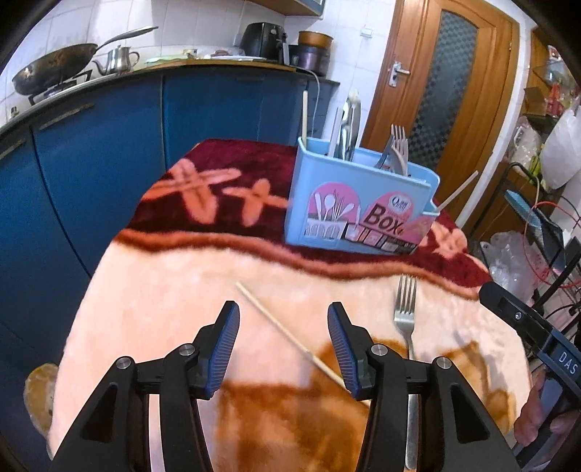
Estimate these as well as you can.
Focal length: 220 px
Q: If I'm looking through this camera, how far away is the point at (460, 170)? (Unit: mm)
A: 1063 millimetres.
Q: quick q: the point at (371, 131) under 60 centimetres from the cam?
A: No.
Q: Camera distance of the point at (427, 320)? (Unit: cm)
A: 20.1 centimetres.
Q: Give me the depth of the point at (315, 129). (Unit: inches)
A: 53.2 inches.
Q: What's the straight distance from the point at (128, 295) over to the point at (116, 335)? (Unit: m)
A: 0.042 metres.
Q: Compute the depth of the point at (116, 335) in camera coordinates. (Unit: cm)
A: 13.9 centimetres.
